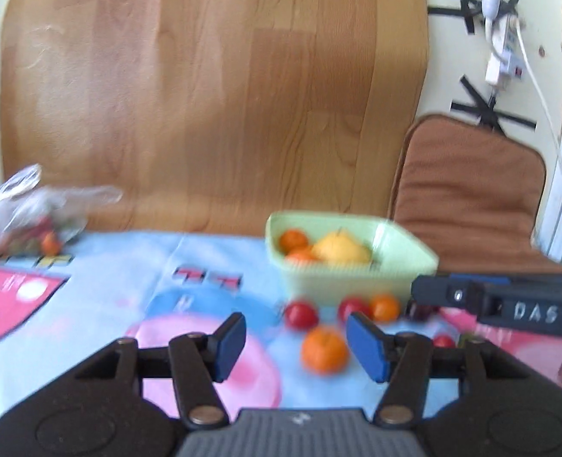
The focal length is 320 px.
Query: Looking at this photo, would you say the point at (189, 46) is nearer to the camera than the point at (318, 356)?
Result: No
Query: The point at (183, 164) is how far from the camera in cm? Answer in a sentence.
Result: In this image, the depth of the point at (183, 164) is roughly 47 cm.
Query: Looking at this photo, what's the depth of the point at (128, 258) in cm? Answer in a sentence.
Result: Measured from the camera, the point at (128, 258) is 36 cm away.
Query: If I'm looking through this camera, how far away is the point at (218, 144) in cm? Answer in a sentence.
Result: The point at (218, 144) is at a depth of 46 cm.
